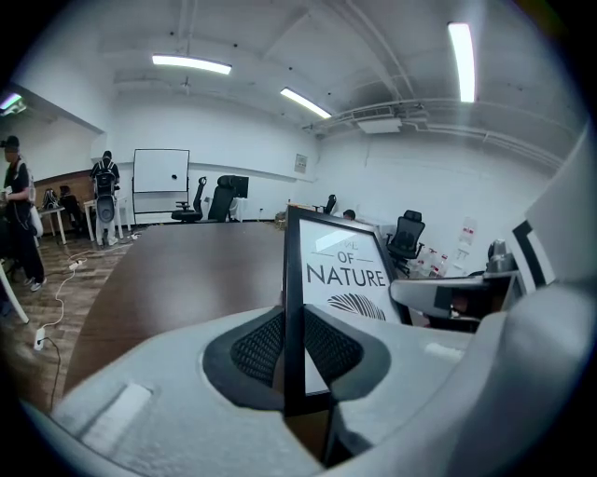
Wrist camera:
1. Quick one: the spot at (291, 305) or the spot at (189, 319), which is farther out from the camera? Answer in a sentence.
In terms of distance to the camera, between the spot at (189, 319) and the spot at (291, 305) the larger belongs to the spot at (189, 319).
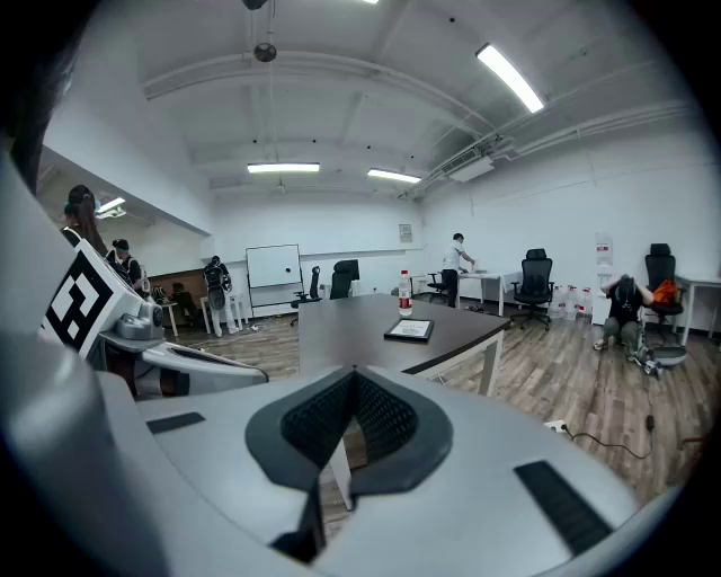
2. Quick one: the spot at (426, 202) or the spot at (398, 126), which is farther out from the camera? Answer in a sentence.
In terms of distance to the camera, between the spot at (398, 126) and the spot at (426, 202) the larger belongs to the spot at (426, 202).
